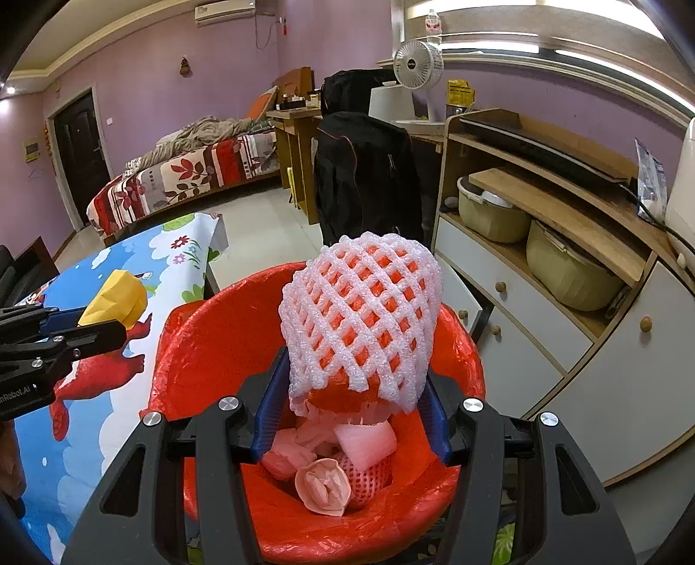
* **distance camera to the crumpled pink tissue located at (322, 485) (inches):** 10.2
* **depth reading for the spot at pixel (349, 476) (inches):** 11.1
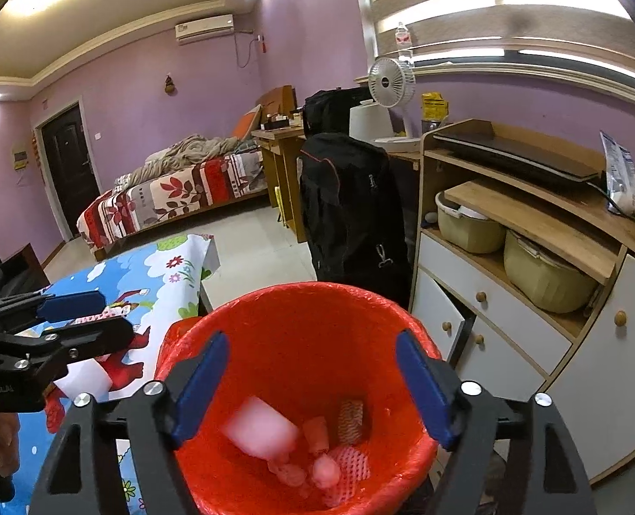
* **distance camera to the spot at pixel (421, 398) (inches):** 3.2
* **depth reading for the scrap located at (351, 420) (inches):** 13.7
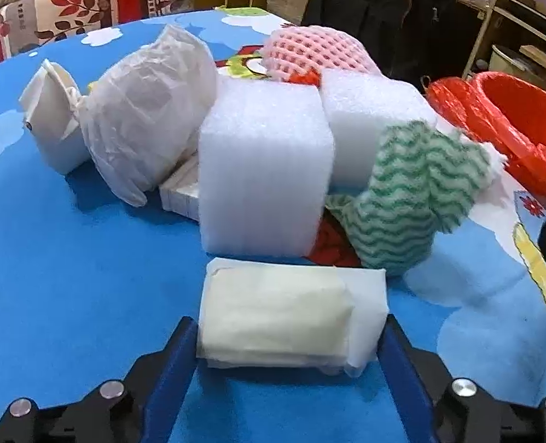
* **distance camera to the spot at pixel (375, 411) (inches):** 4.5
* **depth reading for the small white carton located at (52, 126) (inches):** 5.6
